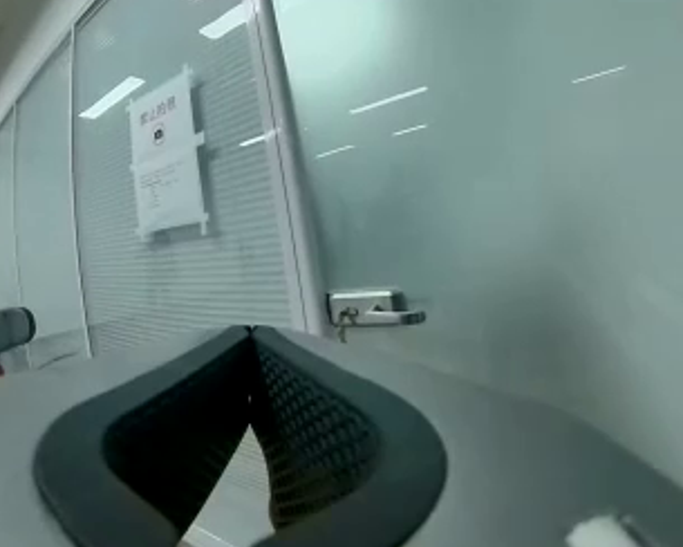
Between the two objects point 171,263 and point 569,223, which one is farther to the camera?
point 171,263

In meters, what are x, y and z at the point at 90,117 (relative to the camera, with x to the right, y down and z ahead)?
(-0.974, -0.566, 0.981)

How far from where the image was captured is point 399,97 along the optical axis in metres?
0.591

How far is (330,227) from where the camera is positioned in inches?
27.94

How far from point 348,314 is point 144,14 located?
3.775 feet

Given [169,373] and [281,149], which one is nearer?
[169,373]

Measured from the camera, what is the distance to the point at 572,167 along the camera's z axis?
513 mm

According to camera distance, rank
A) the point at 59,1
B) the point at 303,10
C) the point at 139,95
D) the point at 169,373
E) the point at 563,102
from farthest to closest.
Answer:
1. the point at 59,1
2. the point at 139,95
3. the point at 303,10
4. the point at 563,102
5. the point at 169,373

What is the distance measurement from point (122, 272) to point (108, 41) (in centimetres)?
91.0

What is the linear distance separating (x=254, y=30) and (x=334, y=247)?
555 mm

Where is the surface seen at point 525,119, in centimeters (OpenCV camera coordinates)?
(32.4, -23.8, 52.2)

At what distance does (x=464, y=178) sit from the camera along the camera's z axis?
0.587 metres

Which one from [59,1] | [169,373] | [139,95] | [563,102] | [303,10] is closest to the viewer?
[169,373]

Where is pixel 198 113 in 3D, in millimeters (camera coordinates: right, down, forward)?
(-374, -415, 764)

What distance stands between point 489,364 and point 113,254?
1149mm

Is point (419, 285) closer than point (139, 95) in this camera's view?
Yes

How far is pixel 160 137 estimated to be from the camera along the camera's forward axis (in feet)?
2.702

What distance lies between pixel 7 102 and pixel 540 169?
3.042m

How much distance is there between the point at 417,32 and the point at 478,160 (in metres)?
0.270

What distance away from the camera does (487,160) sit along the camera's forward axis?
0.564 meters

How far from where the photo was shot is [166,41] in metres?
0.762

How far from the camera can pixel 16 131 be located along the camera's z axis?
55.34 inches

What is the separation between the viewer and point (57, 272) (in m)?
1.277
